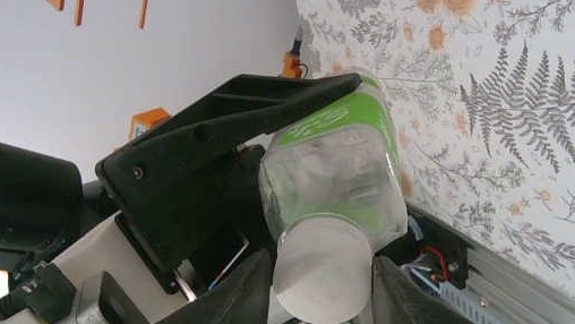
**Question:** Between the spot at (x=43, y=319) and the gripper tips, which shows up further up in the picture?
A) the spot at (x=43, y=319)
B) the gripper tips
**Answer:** B

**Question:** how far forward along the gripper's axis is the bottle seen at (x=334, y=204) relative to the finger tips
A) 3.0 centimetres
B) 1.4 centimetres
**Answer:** A

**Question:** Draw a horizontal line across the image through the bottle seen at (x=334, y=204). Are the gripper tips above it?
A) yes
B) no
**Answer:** B

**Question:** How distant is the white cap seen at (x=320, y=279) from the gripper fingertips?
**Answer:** 1.0 centimetres

